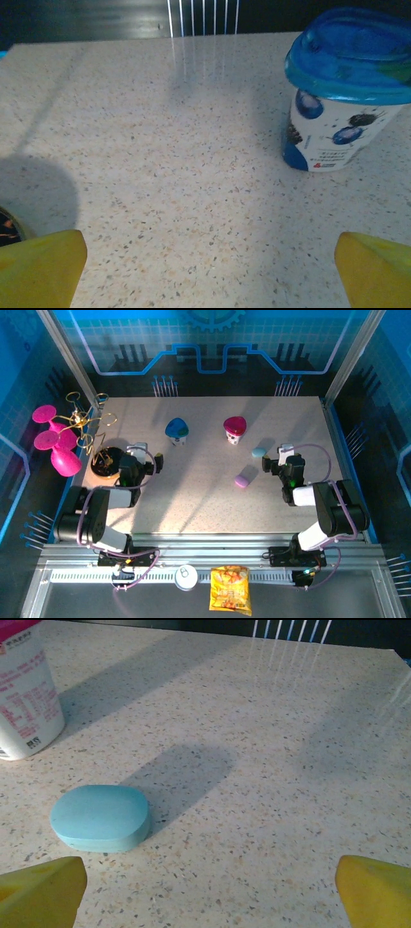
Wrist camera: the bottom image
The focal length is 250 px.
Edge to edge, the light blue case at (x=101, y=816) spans 5.9 centimetres.
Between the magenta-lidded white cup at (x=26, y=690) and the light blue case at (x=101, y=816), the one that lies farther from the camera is the magenta-lidded white cup.
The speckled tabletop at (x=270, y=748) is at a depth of 23.5 centimetres.
